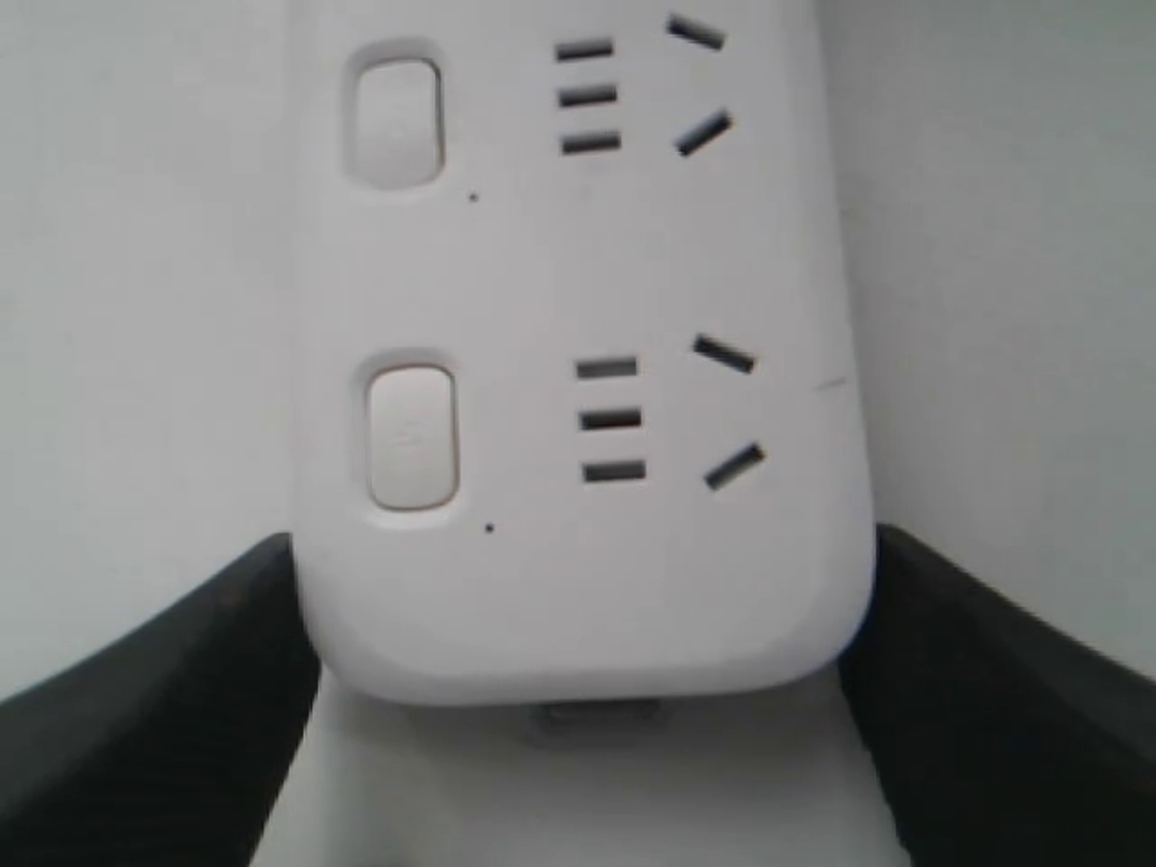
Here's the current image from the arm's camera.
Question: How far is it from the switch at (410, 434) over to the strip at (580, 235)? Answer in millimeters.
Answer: 31 mm

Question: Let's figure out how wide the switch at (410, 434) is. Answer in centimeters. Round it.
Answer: 1 cm

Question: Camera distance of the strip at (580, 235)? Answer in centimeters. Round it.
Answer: 11 cm

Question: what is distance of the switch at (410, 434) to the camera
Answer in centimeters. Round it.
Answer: 10 cm

